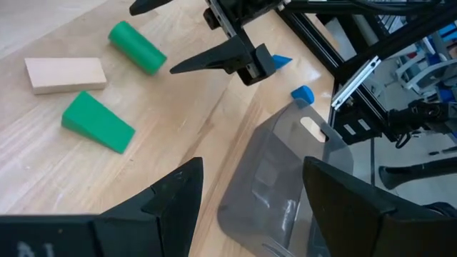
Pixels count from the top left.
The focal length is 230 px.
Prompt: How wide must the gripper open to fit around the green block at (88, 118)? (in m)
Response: roughly 0.032 m

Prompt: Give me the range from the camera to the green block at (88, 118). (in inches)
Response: roughly 8.3 in

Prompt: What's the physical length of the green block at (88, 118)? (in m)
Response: roughly 0.062 m

